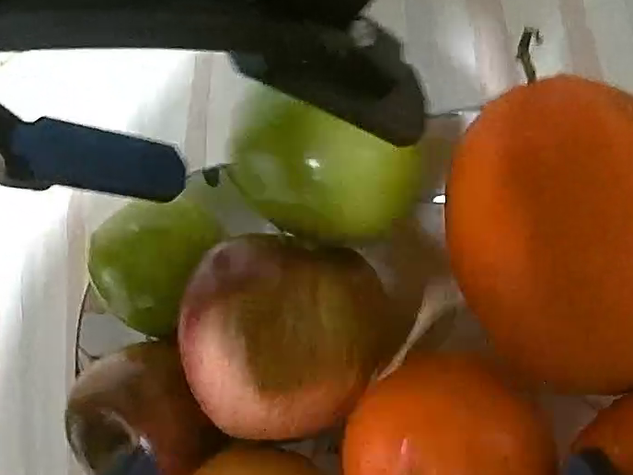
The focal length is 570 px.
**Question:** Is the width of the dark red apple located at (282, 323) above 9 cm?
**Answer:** no

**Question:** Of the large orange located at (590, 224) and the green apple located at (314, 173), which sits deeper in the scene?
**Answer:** the green apple

